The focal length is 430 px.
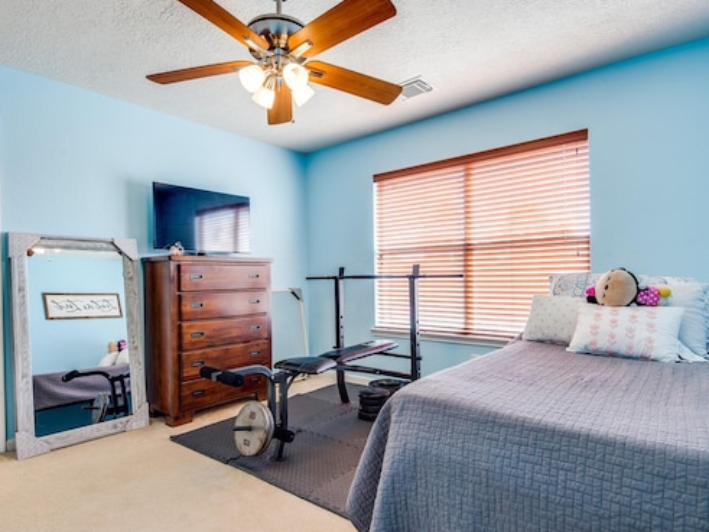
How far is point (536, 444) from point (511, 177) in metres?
2.72

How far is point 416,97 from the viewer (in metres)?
3.36

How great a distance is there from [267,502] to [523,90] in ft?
10.7

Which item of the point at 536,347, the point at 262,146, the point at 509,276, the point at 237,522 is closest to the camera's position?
the point at 237,522

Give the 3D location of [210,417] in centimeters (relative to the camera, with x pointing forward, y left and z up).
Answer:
(324, 112, -117)

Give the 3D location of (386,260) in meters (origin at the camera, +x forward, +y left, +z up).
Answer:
(4.18, -0.31, 0.04)

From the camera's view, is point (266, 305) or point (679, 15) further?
point (266, 305)

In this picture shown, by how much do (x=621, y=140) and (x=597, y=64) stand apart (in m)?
0.54

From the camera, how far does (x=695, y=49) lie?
2.68 m

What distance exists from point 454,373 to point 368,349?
62.0 inches

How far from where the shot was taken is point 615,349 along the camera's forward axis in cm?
206

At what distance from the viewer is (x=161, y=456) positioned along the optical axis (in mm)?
2536

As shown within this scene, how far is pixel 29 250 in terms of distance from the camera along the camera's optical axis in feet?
8.95

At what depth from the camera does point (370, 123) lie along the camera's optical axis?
3909 mm

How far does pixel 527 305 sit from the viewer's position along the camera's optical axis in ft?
10.9

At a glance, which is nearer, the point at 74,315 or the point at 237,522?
the point at 237,522

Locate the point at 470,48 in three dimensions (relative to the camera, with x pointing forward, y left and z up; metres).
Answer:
(2.65, -0.69, 1.31)

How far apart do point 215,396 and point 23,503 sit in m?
1.43

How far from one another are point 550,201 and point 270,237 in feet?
8.52

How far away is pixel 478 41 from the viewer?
8.43ft

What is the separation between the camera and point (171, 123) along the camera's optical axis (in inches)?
142

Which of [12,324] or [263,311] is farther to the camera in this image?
[263,311]

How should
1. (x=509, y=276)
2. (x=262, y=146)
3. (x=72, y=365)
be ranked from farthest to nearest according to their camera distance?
1. (x=262, y=146)
2. (x=509, y=276)
3. (x=72, y=365)
